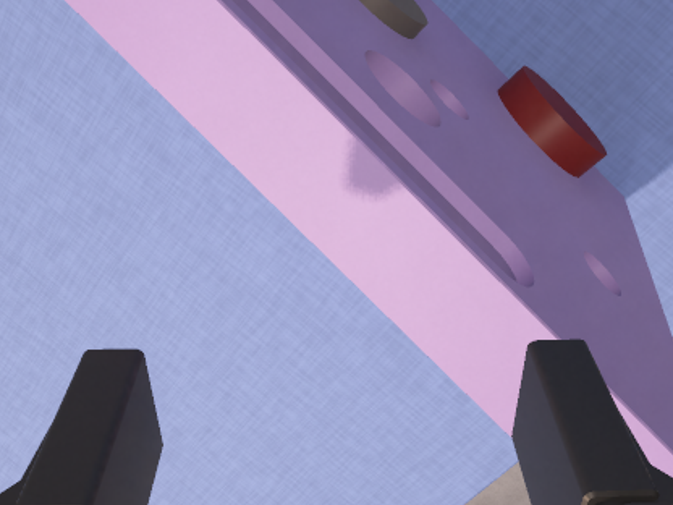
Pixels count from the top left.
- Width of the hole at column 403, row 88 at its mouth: 3.0 centimeters
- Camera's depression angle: 61 degrees
